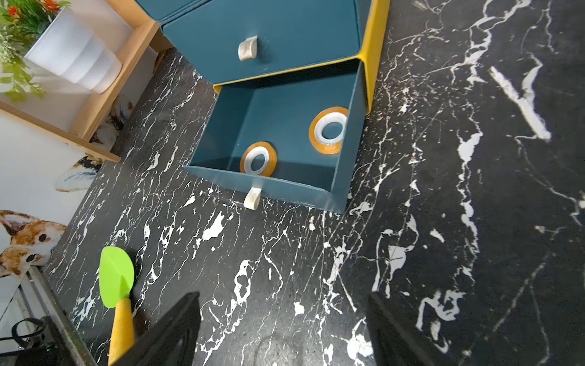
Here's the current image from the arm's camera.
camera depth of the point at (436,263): 16.1 centimetres
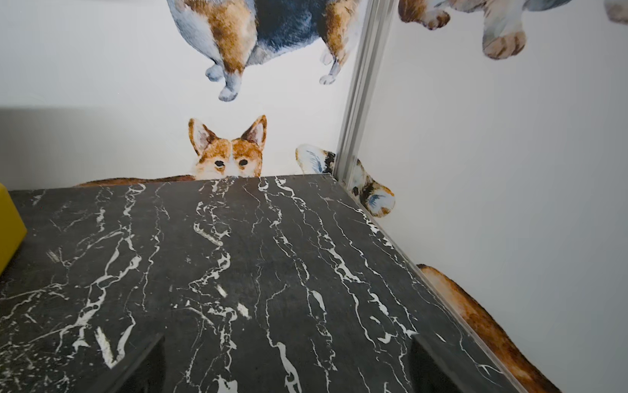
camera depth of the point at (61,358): 19.6 centimetres
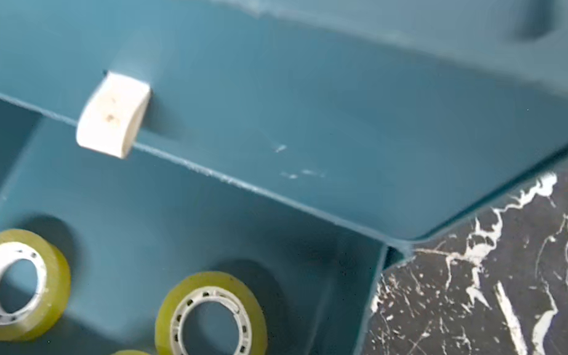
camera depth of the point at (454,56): 8.0 centimetres
